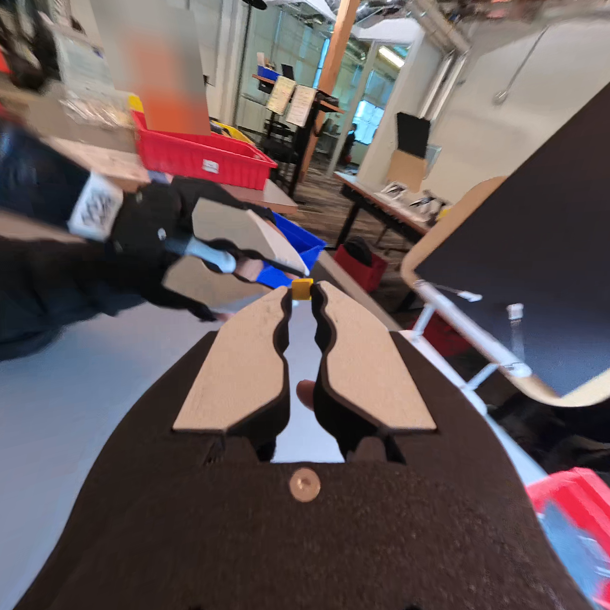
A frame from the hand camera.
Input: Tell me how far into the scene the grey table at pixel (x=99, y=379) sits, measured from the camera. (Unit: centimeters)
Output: I'd estimate 31.8 cm.
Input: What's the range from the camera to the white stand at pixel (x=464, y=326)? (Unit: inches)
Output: 16.3 in.
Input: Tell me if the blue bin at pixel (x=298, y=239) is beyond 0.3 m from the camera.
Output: Yes.
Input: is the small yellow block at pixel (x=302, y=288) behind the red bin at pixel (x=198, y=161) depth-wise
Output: No.
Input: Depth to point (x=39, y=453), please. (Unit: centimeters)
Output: About 24.8 cm.
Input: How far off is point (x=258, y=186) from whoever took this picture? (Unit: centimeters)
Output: About 94.3 cm.
